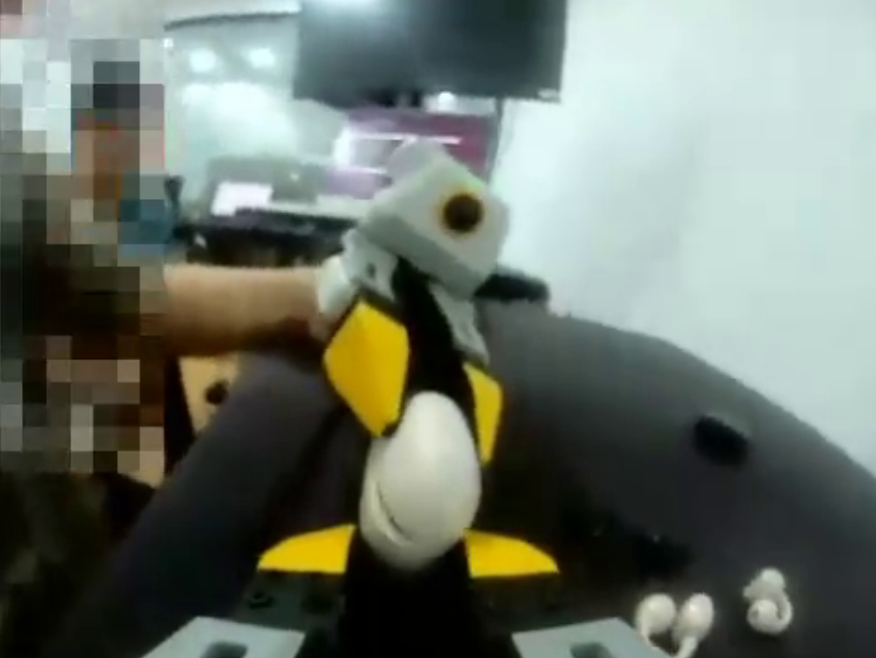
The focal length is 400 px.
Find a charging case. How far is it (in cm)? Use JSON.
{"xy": [418, 470], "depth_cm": 10.2}
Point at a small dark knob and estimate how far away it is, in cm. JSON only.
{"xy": [720, 438], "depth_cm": 23.5}
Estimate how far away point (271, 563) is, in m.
0.08
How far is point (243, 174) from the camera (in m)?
2.29
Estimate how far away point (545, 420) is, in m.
0.24
